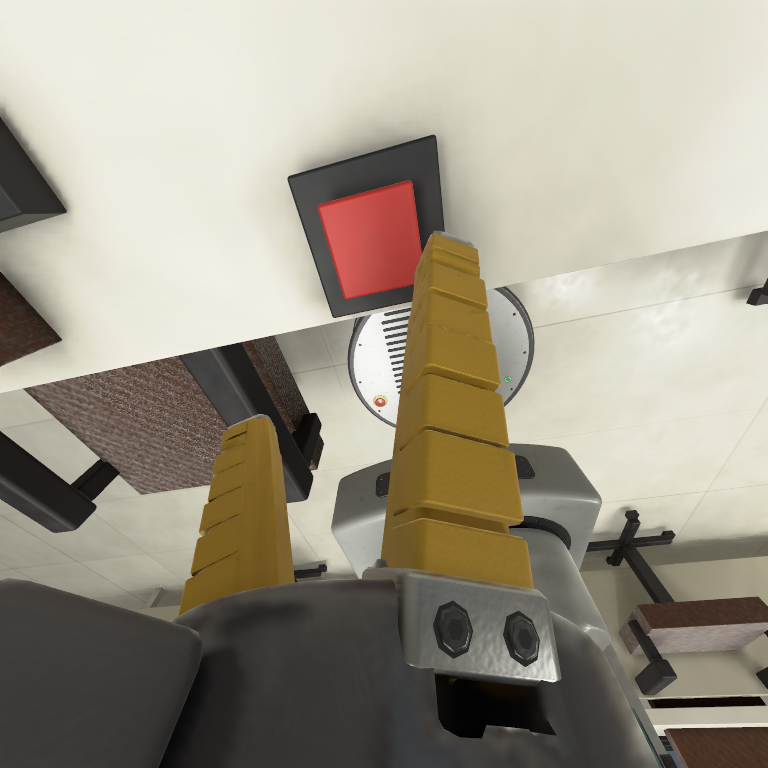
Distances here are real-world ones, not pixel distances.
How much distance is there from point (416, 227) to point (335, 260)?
47 millimetres

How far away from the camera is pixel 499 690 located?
3.6cm

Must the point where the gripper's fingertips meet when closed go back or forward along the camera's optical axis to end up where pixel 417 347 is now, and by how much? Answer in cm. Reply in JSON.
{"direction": "back", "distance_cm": 7.6}

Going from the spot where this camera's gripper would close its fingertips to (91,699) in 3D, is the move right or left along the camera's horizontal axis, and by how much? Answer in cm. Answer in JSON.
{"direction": "left", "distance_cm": 2.4}

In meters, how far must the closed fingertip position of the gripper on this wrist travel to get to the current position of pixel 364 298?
0.088

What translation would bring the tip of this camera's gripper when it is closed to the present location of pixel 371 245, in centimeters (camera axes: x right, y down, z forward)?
(-0.6, -8.5, 1.1)

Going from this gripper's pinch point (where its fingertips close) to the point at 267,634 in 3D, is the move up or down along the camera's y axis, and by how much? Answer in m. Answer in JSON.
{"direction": "down", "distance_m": 0.020}

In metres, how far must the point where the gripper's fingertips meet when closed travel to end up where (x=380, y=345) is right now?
0.685

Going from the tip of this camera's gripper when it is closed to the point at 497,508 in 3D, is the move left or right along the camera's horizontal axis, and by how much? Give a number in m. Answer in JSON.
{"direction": "right", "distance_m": 0.017}

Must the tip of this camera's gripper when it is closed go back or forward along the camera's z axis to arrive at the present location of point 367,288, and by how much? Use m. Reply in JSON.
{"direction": "forward", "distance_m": 0.023}

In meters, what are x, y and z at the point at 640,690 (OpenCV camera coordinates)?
(1.230, 1.469, 1.326)

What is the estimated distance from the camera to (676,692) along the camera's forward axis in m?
1.300

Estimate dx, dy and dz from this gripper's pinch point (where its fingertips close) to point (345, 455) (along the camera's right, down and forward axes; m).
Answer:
(-0.198, 0.359, 1.282)

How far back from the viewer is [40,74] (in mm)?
156

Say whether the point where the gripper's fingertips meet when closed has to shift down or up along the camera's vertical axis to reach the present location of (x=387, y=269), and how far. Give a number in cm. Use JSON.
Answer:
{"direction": "up", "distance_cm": 7.5}

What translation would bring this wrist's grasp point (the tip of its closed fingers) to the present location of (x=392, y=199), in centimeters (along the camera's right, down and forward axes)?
(0.5, -10.3, -0.1)

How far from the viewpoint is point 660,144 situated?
16.9 cm

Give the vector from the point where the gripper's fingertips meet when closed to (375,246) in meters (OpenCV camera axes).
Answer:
(-0.004, -0.085, 0.011)

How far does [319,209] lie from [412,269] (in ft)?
0.189

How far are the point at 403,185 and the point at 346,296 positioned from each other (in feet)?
0.208
